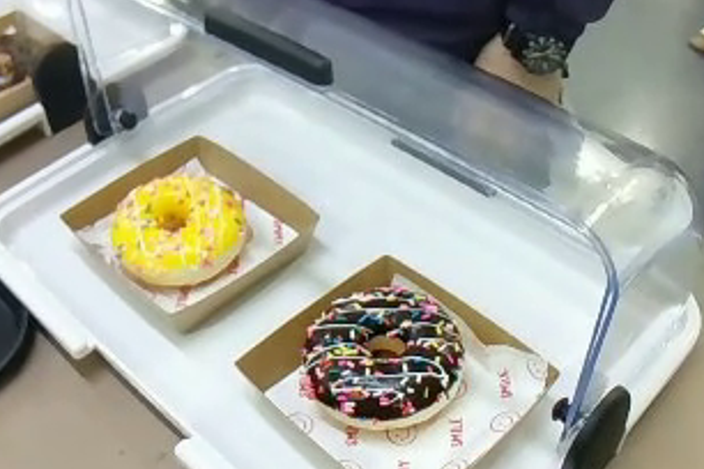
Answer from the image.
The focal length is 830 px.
**Question:** Suppose someone mistakenly exchanged the positions of the yellow-iced donut at (178, 231) and the sprinkled chocolate donut at (383, 352). Would the sprinkled chocolate donut at (383, 352) end up on the left or right of the yellow-iced donut at (178, 231) from this camera's view?
**Answer:** left

**Question:** Starting a slow downward pan at the top of the picture, which would a viewer see before the other: the sprinkled chocolate donut at (383, 352) or the yellow-iced donut at (178, 231)?
**Answer:** the yellow-iced donut

**Question:** If a vertical line is drawn on the image halfway between the yellow-iced donut at (178, 231) and the sprinkled chocolate donut at (383, 352), is the yellow-iced donut at (178, 231) to its right or left?
**Answer:** left

